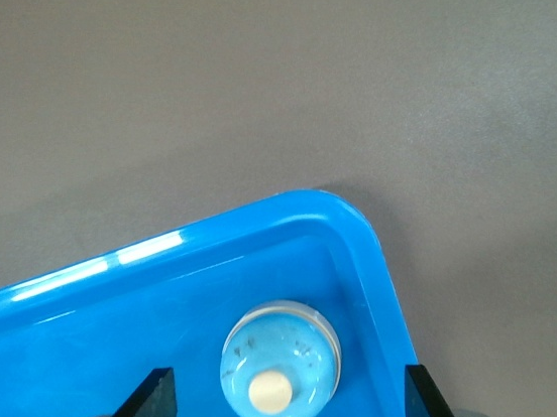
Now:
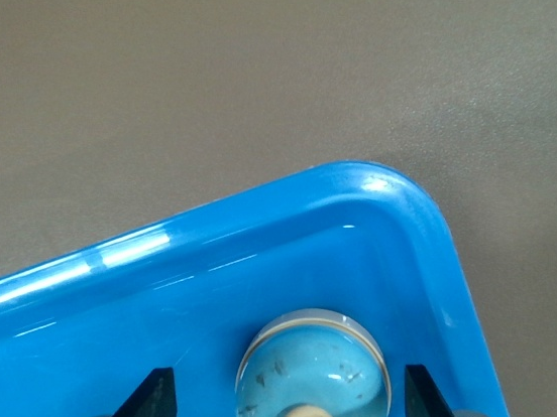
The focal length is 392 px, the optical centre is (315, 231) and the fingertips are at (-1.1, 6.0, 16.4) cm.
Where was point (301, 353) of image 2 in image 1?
[267, 333]
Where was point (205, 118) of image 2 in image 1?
[201, 150]
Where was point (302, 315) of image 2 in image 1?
[272, 305]
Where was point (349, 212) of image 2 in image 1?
[308, 227]
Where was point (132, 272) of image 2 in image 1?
[143, 270]
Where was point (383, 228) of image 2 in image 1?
[335, 240]
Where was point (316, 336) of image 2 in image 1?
[279, 321]
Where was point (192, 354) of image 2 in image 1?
[190, 334]
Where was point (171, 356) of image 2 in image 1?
[173, 335]
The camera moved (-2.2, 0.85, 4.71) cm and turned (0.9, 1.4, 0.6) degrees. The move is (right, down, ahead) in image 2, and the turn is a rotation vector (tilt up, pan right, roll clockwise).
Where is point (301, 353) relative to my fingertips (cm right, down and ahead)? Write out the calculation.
Same point in image 1: (267, 333)
Lens distortion: small
With the camera's turn undone = (267, 333) rotated by (-0.9, -1.4, -0.6) degrees = (258, 341)
Shift in x = 258 − 301 = -43 px
Pixels from centre = 258 − 315 = -57 px
Depth = (focal length × move right − pixels from centre × move ahead) ÷ shift = (392 × (-2.2) − (-57) × 4.71) ÷ (-43) = (-862.4 − (-268.47)) ÷ (-43) = -593.93 ÷ (-43) = 13.8 cm
Right of the camera = (x − centre x) × depth ÷ focal length = (301 − 315) × 13.8 ÷ 392 = -0.5 cm
Down from the camera = (y − centre y) × depth ÷ focal length = (353 − 231) × 13.8 ÷ 392 = 4.3 cm
Offset = (right, down, depth) − fingertips = (-0.5, 4.3, 13.8) − (-1.1, 6.0, 16.4) = (0.6, -1.7, -2.6) cm
Is that point where the fingertips would close? no
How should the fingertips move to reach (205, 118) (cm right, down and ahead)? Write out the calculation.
Same point in image 1: (201, 150)
Lens distortion: small
With the camera's turn undone = (201, 150) rotated by (-0.9, -1.4, -0.6) degrees = (190, 157)
Shift in y = 157 − 118 = 39 px
Pixels from centre = 157 − 231 = -74 px
Depth = (focal length × move down − pixels from centre × move ahead) ÷ shift = (392 × 0.85 − (-74) × 4.71) ÷ 39 = (333.2 − (-348.54)) ÷ 39 = 681.74 ÷ 39 = 17.5 cm
Right of the camera = (x − centre x) × depth ÷ focal length = (205 − 315) × 17.5 ÷ 392 = -4.9 cm
Down from the camera = (y − centre y) × depth ÷ focal length = (118 − 231) × 17.5 ÷ 392 = -5.0 cm
Offset = (right, down, depth) − fingertips = (-4.9, -5.0, 17.5) − (-1.1, 6.0, 16.4) = (-3.8, -11.0, 1.1) cm
Is that point where the fingertips would close? no
